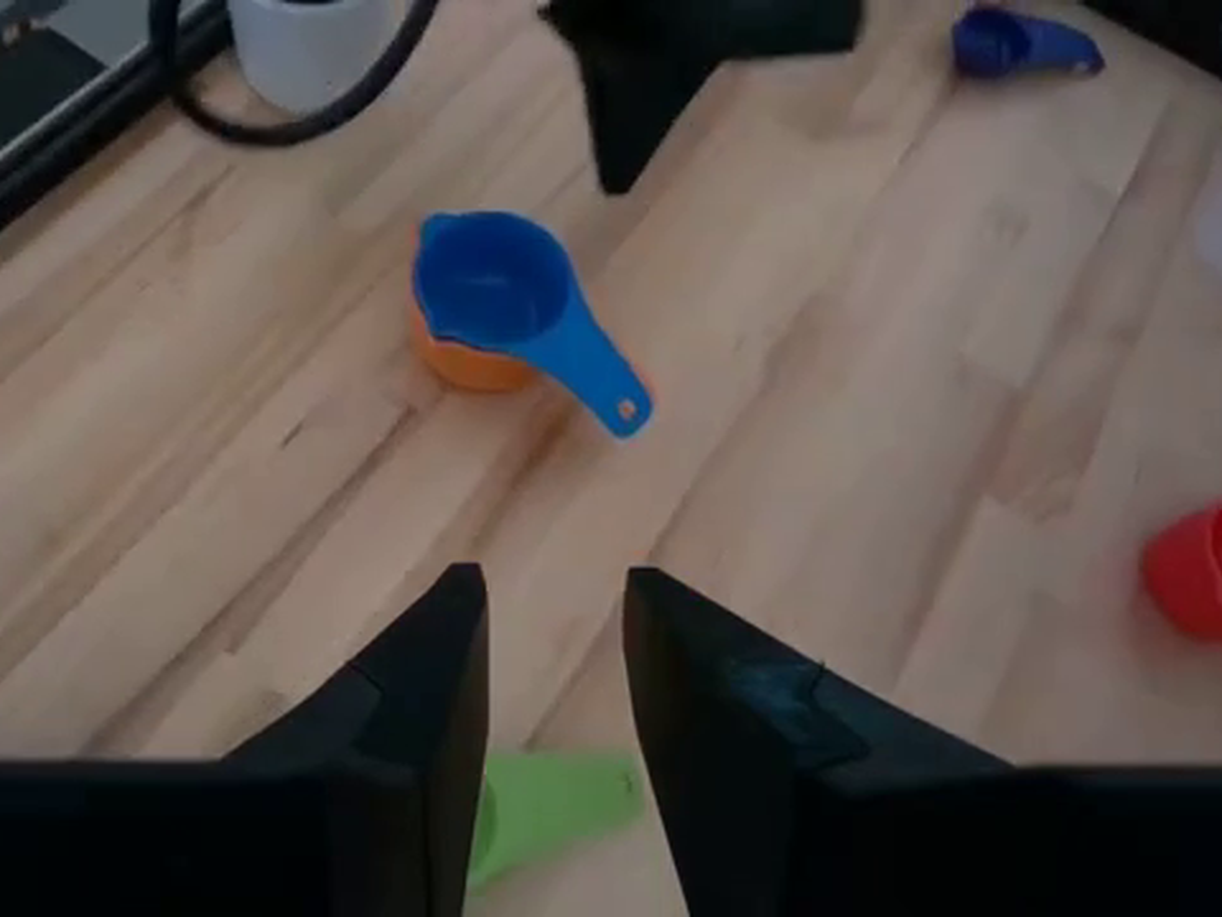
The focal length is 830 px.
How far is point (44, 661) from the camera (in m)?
0.37
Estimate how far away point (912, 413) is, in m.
0.47
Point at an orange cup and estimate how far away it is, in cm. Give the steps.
Location: (474, 362)
Endpoints: (409, 329), (511, 390)
Apparent span = √((511 - 409)² + (390 - 329)²) = 119 px
Physical span ≈ 6.4 cm
Distance from the camera = focal length × physical span / apparent span = 830 × 6.4 / 119 = 44.6 cm
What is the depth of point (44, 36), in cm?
153.9
